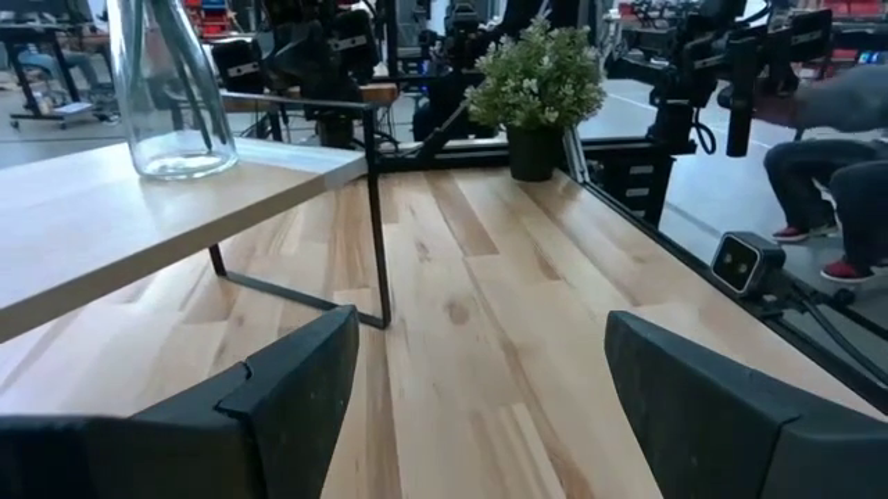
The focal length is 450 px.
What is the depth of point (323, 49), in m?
0.503
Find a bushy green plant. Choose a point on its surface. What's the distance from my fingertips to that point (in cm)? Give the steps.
Where the fingertips would meet: at (488, 331), depth ~ 11.0 cm
Bushy green plant: at (541, 90), depth ~ 59.5 cm
Ahead = object depth - fingertip depth = 59.5 - 11.0 = 48.5 cm
Right of the fingertips ~ 11.6 cm
Down from the fingertips ~ -23.5 cm
Straight-line distance = sqrt(ahead**2 + right**2 + down**2) = sqrt(48.5**2 + 11.6**2 + (-23.5)**2) = 55.1 cm
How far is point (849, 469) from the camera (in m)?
0.049
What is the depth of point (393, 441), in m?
0.281
